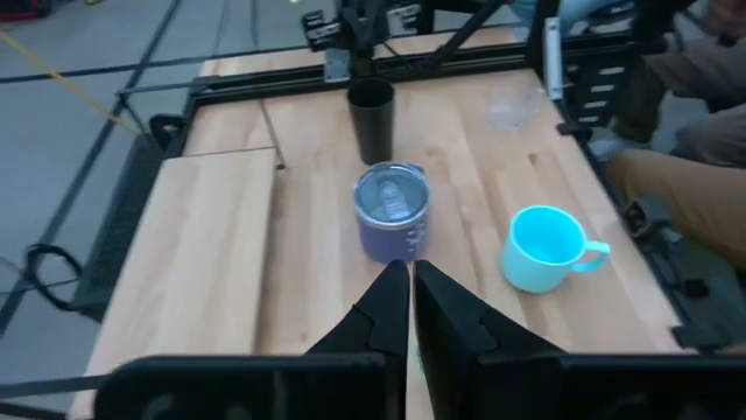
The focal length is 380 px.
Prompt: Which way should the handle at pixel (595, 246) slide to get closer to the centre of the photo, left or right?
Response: Left.

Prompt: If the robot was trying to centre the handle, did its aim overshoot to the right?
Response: No.

